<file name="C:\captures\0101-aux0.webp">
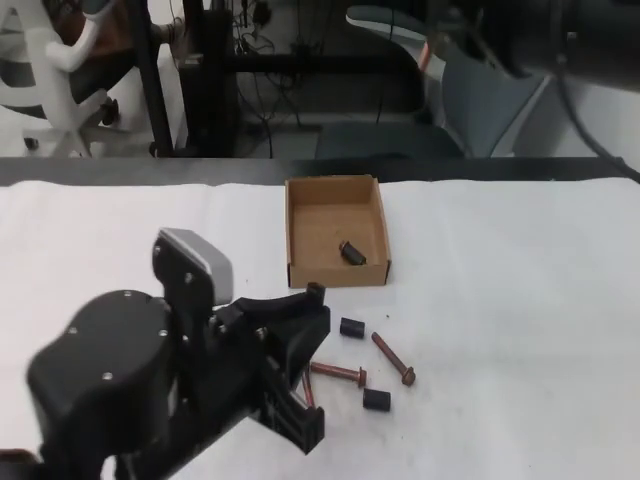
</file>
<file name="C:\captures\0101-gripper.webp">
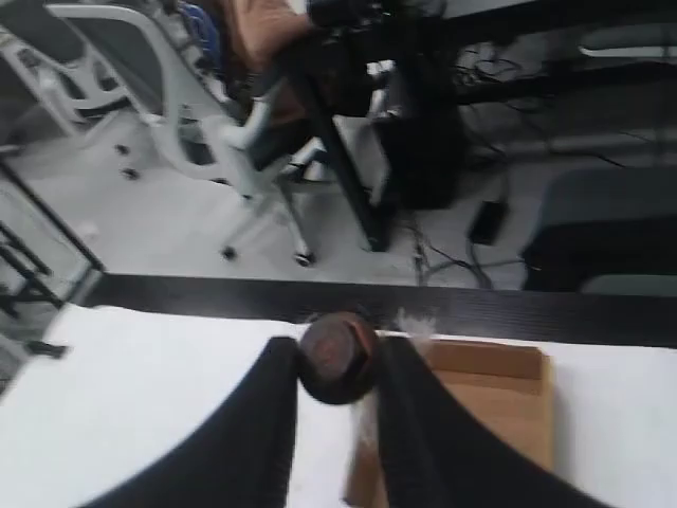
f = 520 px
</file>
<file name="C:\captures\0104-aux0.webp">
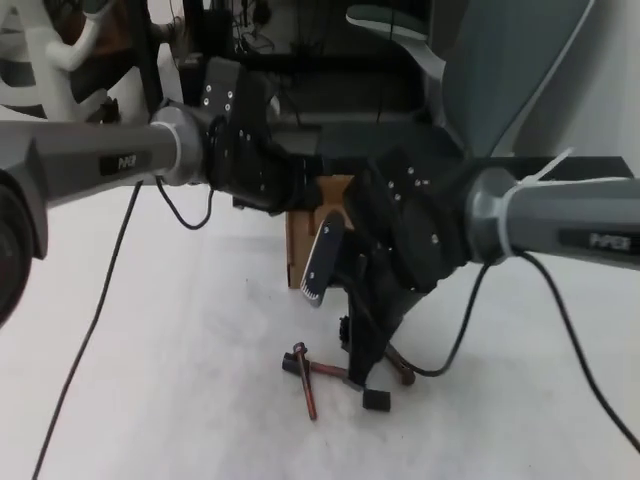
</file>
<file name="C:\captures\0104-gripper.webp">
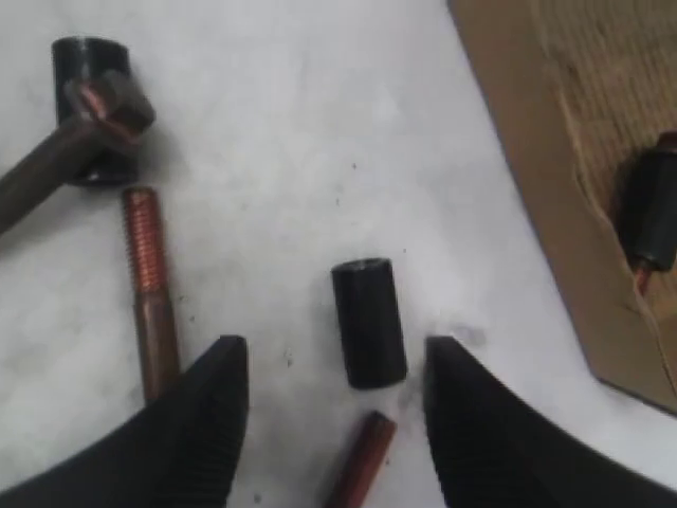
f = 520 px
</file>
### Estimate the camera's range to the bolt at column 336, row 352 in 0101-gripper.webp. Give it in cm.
Roughly 12 centimetres.

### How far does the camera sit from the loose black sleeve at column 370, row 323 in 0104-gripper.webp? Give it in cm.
15 centimetres from the camera.

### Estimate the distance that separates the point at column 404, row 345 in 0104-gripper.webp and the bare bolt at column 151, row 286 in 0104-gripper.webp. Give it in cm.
Around 8 centimetres, point to point.

